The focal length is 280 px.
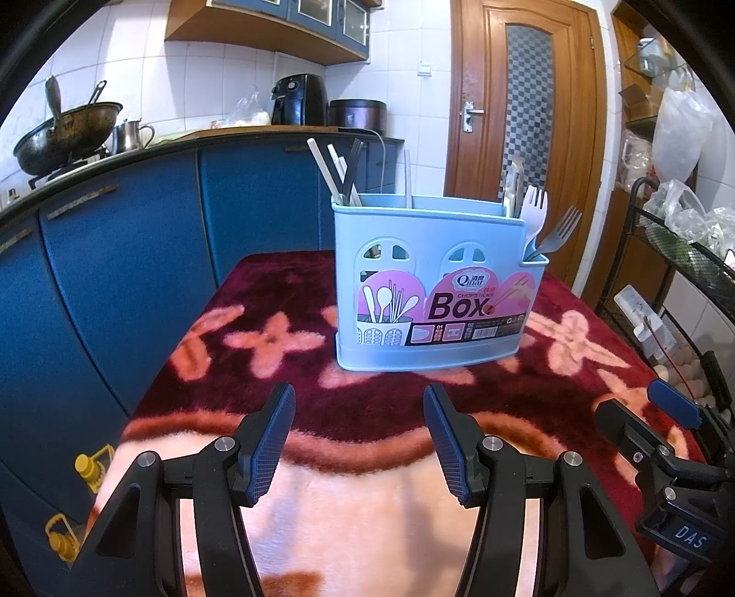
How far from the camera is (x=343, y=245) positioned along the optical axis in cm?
19.2

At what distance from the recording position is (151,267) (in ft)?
1.555

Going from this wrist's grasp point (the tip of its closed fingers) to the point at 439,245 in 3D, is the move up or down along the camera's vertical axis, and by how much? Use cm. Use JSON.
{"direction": "up", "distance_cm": 8.3}

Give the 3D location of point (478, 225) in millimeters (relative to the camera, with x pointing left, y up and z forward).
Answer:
(-83, 63, 182)

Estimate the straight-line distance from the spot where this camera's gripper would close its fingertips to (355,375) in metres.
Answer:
0.112

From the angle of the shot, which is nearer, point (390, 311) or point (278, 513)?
point (278, 513)

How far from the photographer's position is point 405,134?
1.365m

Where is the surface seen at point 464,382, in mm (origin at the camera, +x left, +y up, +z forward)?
(-89, -59, 230)

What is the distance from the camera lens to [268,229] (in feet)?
2.545

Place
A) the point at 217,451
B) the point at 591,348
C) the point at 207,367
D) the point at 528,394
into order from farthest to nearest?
the point at 591,348 → the point at 207,367 → the point at 528,394 → the point at 217,451

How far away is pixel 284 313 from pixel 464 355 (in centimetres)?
20.1

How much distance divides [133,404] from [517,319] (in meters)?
0.756

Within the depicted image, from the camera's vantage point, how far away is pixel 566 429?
6.80 inches

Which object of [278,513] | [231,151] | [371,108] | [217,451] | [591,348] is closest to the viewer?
[217,451]

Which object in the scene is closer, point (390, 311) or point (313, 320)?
point (390, 311)

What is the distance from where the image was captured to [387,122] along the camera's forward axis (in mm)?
1365

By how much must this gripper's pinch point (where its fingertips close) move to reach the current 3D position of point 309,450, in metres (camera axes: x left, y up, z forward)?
(0.034, -0.055, 0.039)

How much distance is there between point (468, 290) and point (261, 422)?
0.576 ft

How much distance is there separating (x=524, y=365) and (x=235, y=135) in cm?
71.7

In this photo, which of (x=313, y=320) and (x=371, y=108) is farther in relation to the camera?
(x=371, y=108)

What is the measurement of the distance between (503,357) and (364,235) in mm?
188

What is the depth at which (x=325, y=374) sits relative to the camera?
242 mm

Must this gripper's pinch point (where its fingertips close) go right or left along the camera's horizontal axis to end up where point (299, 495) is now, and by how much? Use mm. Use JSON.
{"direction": "left", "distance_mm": 37}

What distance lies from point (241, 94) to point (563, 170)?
161.8cm

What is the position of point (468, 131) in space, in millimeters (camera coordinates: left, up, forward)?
(-556, 953, 1178)

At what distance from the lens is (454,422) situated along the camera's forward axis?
0.088 m

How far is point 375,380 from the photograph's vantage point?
0.236 meters
